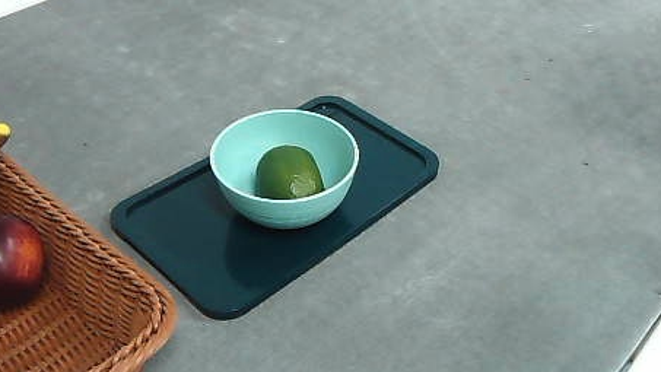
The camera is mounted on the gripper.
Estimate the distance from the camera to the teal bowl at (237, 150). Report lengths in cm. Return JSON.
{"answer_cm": 56.3}

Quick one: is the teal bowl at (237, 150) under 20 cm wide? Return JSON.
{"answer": true}

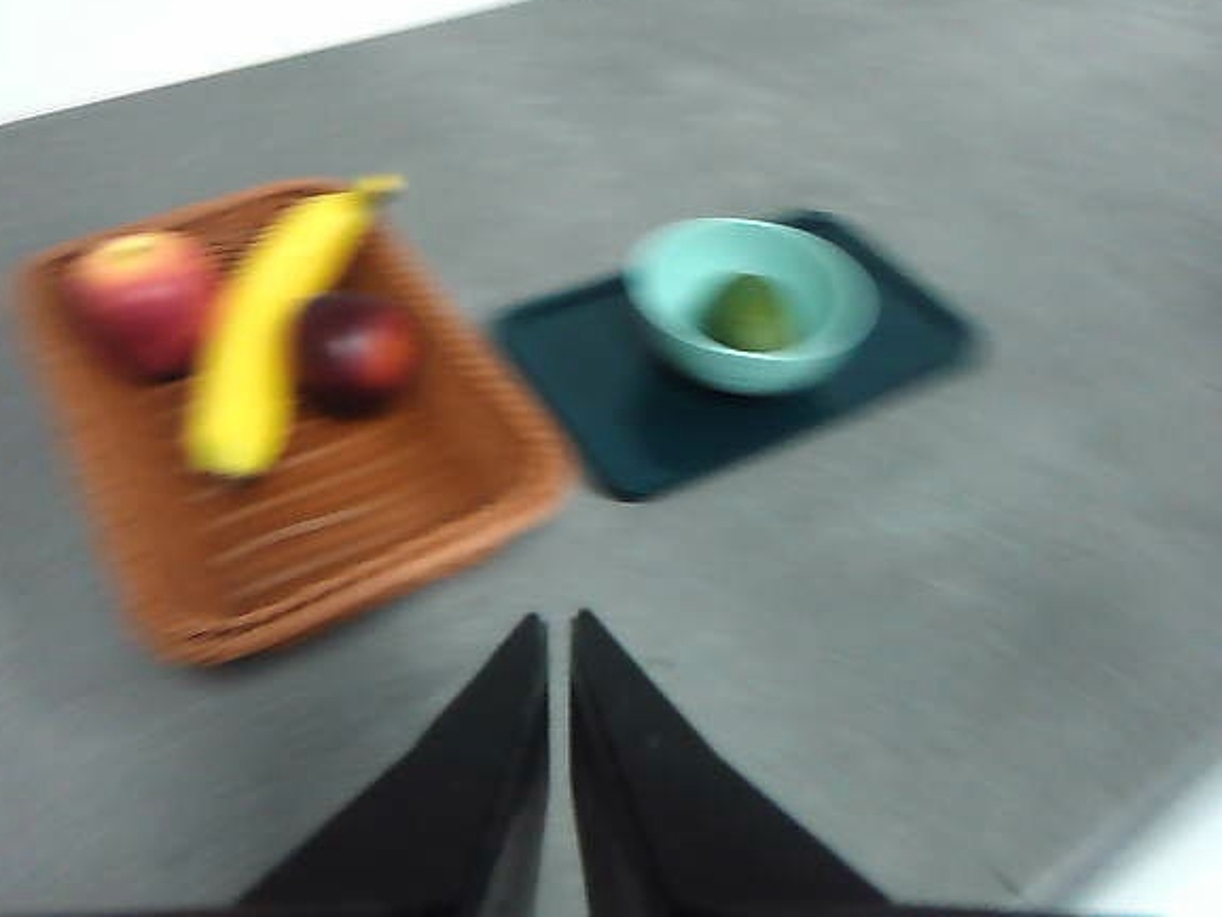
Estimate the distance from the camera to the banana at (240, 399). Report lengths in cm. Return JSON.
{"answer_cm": 48.0}

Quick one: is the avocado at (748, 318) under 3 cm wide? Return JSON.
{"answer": false}

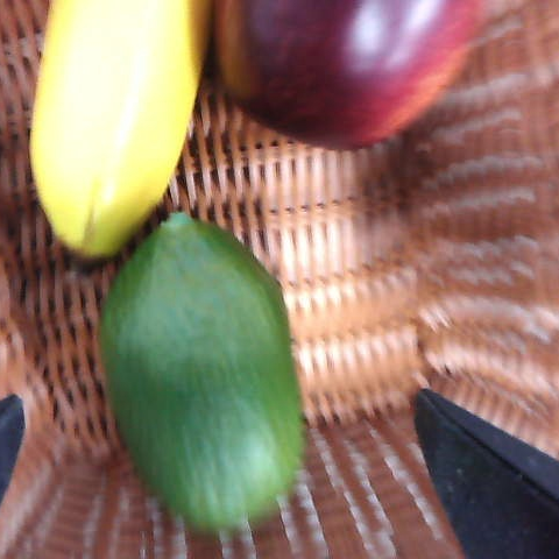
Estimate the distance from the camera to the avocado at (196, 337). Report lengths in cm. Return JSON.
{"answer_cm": 12.6}

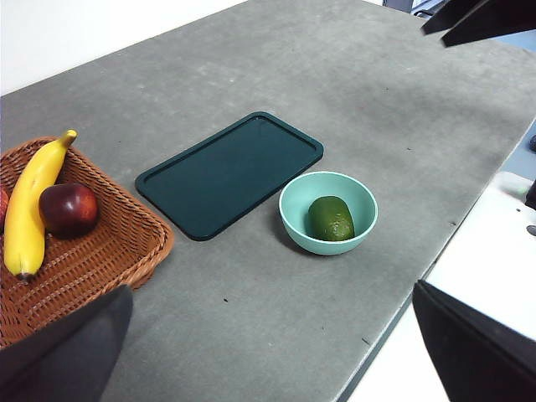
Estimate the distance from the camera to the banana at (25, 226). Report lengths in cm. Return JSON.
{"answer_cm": 44.3}

